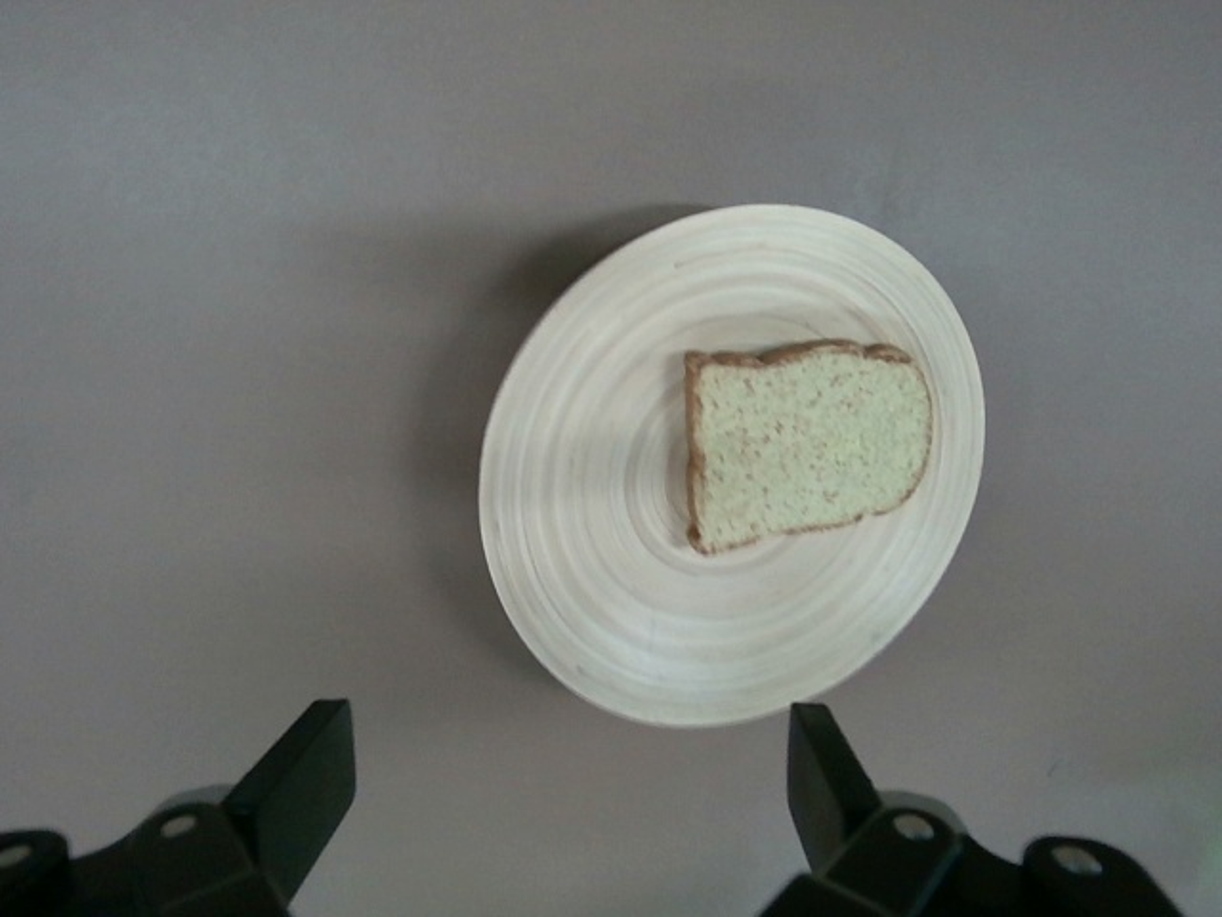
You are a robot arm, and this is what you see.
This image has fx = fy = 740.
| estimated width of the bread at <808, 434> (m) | 0.144 |
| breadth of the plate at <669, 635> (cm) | 29.7 |
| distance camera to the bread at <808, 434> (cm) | 42.2 |
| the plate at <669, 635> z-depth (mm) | 451 |
